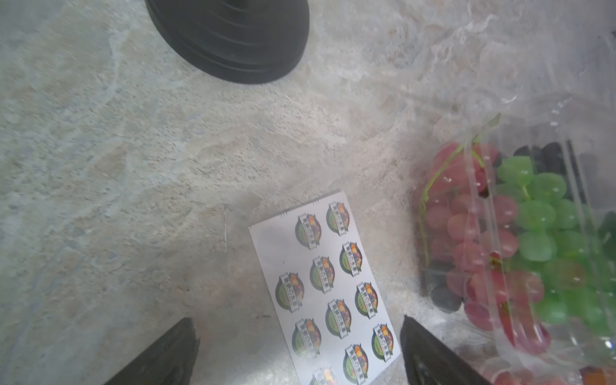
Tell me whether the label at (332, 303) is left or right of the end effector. right
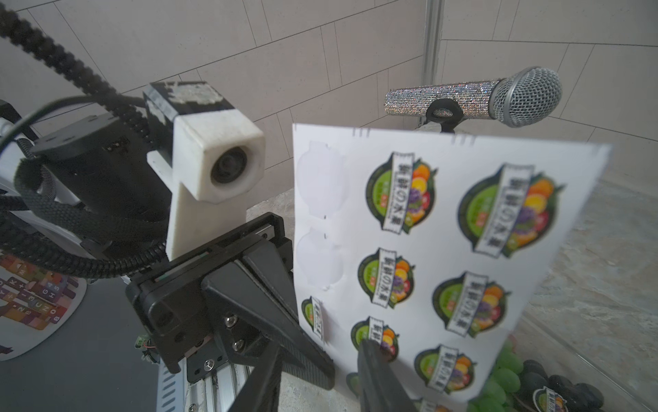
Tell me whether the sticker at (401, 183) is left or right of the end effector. right
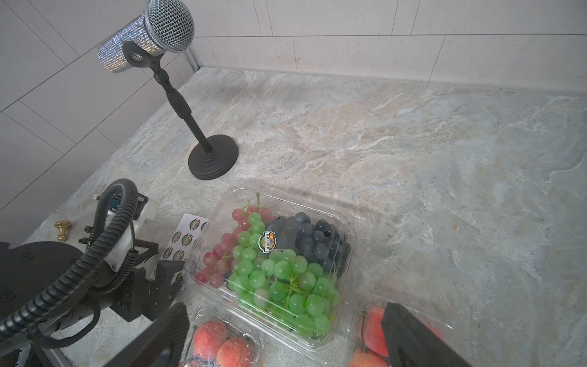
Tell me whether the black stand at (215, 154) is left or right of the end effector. left
